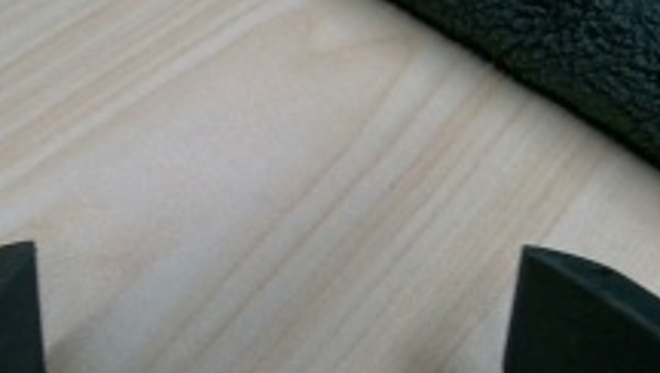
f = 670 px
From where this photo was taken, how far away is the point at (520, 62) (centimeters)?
Somewhere near 15.3 cm.
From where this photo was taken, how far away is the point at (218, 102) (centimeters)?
Somewhere near 13.7 cm.
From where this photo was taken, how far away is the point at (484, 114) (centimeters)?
Somewhere near 14.8 cm.
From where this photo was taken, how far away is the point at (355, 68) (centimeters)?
Somewhere near 14.9 cm.
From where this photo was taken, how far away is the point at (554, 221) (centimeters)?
Somewhere near 13.6 cm.
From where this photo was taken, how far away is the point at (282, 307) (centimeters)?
Somewhere near 11.4 cm.
